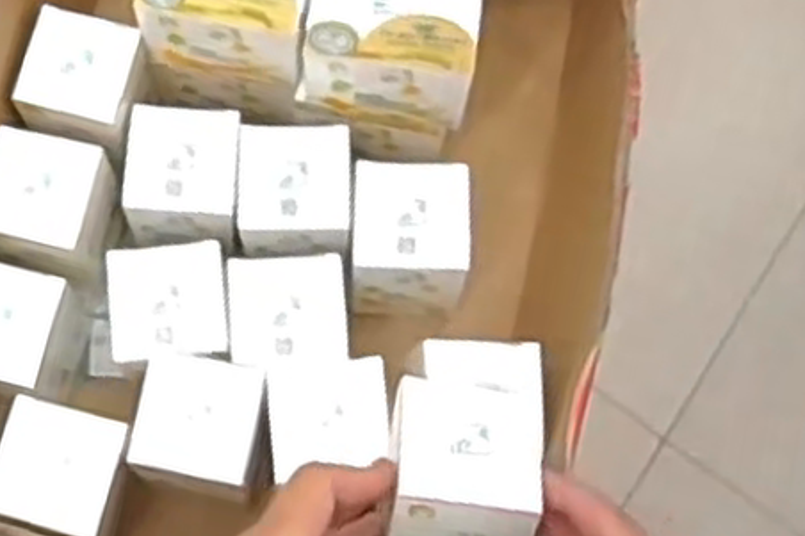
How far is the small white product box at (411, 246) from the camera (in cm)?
61.1
